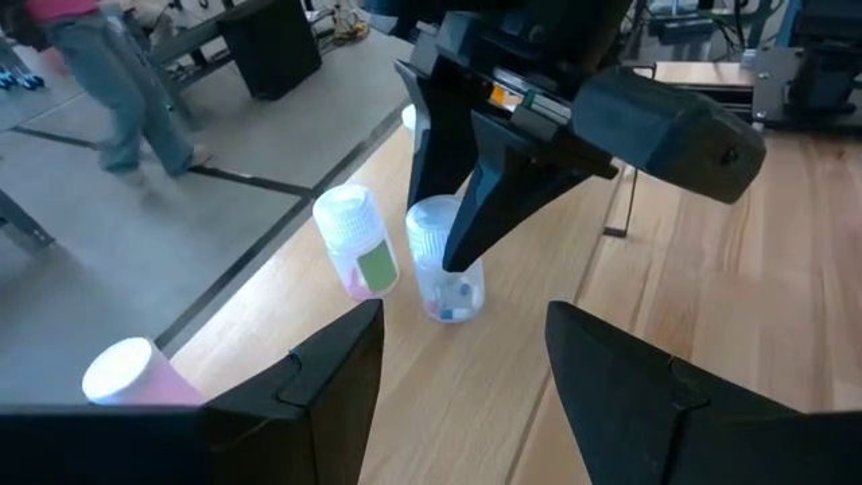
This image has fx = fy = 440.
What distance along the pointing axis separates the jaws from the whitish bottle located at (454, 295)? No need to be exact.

0.10 metres forward.

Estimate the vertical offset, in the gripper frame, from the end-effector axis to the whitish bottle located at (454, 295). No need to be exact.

0.04 metres down.

